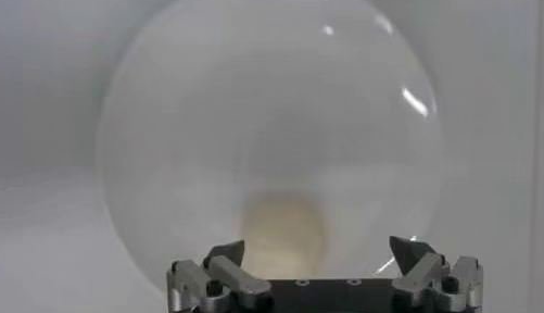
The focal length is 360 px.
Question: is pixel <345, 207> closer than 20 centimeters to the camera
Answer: no

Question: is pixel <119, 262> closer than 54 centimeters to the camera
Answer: yes

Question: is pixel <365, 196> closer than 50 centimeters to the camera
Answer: yes

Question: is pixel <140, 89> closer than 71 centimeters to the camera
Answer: yes

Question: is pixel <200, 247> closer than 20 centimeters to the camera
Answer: no

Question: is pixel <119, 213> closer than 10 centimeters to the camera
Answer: no

